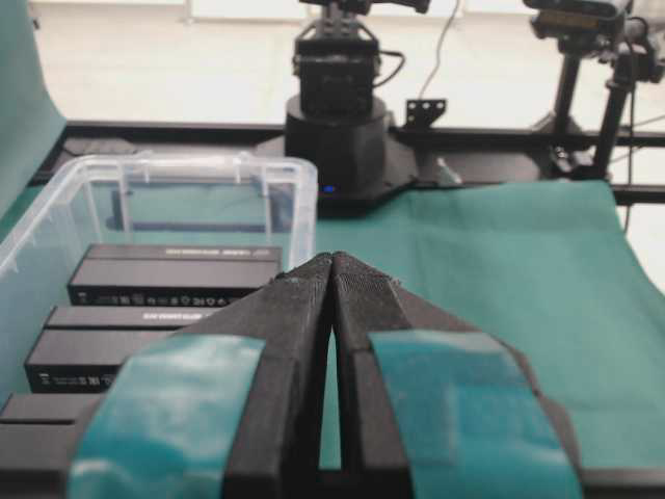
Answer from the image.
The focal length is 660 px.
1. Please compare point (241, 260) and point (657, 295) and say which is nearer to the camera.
point (241, 260)
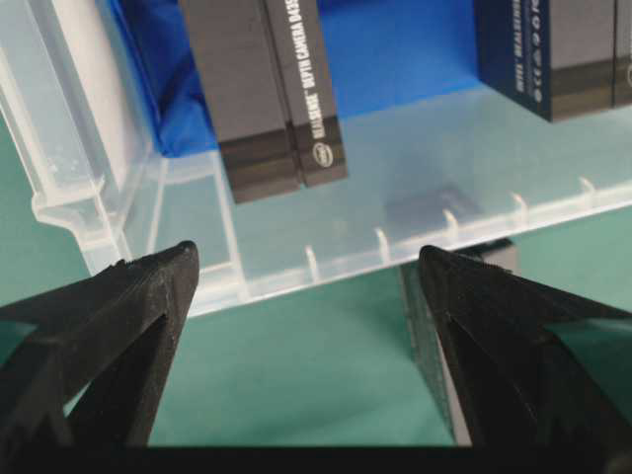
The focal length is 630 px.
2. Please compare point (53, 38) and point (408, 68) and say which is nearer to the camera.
point (53, 38)
